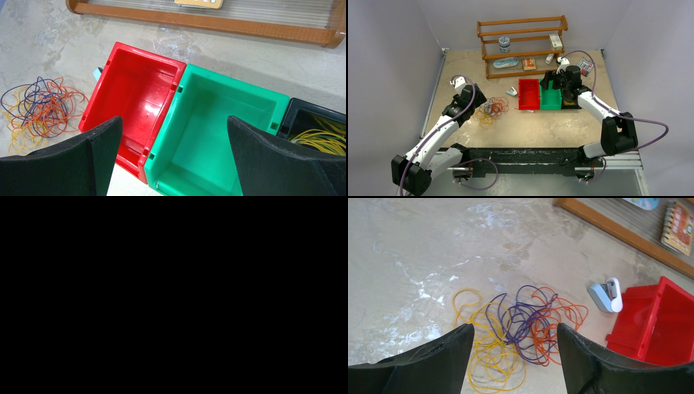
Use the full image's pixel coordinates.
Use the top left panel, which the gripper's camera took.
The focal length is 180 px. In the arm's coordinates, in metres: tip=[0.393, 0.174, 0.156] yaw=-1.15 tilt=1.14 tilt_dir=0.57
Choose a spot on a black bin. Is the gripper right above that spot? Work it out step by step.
Black bin: at (314, 122)
Spot straight below the gripper: (202, 129)
Error right in the picture ≈ 0.136 m
Error up in the picture ≈ 0.002 m
Picture right, in the arm's axes = (cos(yaw), sin(yaw)) = (cos(-1.15), sin(-1.15)) = (0.408, -0.913)
Picture up, in the arm's axes = (-sin(yaw), cos(yaw)) = (0.913, 0.408)
Move = error right · picture right + error up · picture up = 0.136 · (0.408, -0.913) + 0.002 · (0.913, 0.408) = (0.057, -0.123) m
New position = tip + move = (0.393, 0.174) + (0.057, -0.123) = (0.450, 0.051) m
Length of the move = √(0.057² + (-0.123)²) = 0.136 m
Lined up (within 0.02 m)? 0.136 ≥ 0.02, so no
